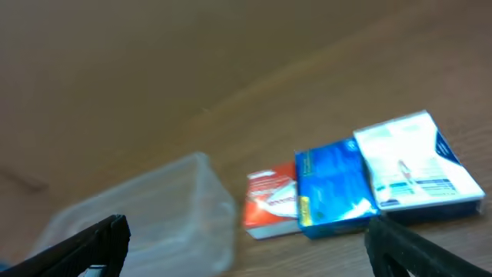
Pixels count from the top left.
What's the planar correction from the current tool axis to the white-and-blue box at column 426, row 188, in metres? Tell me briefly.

Go 0.161 metres right and 0.062 metres down.

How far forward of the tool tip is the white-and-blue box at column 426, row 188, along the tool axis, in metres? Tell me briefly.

Close to 0.110 metres.

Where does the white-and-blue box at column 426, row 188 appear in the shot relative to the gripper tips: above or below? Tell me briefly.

In the shot, the white-and-blue box at column 426, row 188 is above the gripper tips.

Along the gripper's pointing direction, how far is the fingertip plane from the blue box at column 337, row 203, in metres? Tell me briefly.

0.136 metres in the pointing direction.

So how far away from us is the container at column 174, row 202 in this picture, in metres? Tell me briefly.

0.407 metres from the camera.

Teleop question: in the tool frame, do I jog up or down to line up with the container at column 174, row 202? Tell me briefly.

It's down.

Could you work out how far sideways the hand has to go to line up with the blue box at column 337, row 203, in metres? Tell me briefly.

My estimate is 0.096 metres right.

